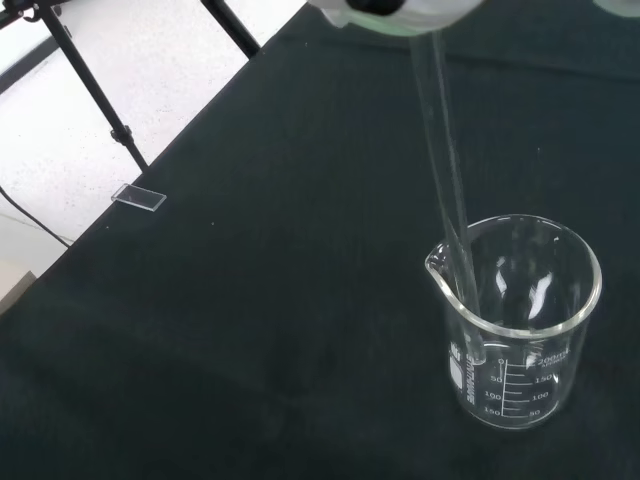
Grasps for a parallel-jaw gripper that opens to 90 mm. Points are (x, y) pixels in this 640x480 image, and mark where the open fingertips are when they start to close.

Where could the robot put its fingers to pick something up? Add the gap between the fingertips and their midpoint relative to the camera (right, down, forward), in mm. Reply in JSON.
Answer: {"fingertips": [[411, 297], [609, 318]], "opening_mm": 90, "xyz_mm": [88, 32, 295]}

